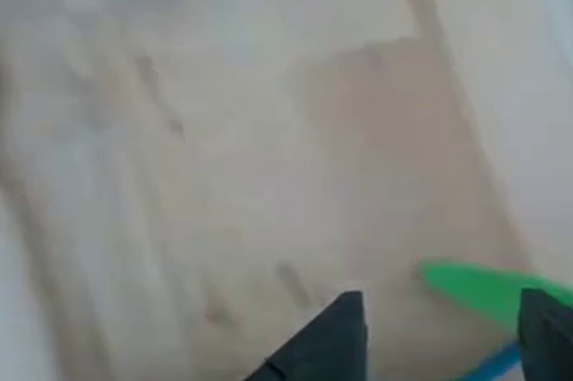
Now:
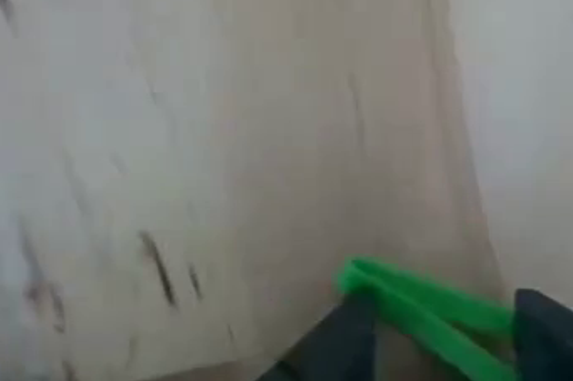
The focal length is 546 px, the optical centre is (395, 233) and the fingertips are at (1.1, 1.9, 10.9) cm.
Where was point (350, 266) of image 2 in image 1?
[429, 264]
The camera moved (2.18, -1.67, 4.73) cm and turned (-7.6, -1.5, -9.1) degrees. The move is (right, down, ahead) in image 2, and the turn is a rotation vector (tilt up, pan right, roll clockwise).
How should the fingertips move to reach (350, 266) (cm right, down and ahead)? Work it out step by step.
In image 1: (429, 264)
Lens distortion: small
Corrected for the turn = (429, 264) rotated by (7.6, 1.5, 9.1) degrees = (444, 198)
Parallax in x = 444 - 350 = 94 px
Pixels from centre = 444 - 395 = 49 px
Depth = (focal length * move right - pixels from centre * move ahead) / parallax = (546 * 2.18 - 49 * 4.73) / 94 = (1190.28 - 231.77) / 94 = 958.51 / 94 = 10.2 cm
Right of the camera = (x - centre x) * depth / focal length = (350 - 395) * 10.2 / 546 = -0.8 cm
Down from the camera = (y - centre y) * depth / focal length = (266 - 233) * 10.2 / 546 = 0.6 cm
Offset = (right, down, depth) - fingertips = (-0.8, 0.6, 10.2) - (1.1, 1.9, 10.9) = (-1.9, -1.3, -0.7) cm
Between the fingers? maybe
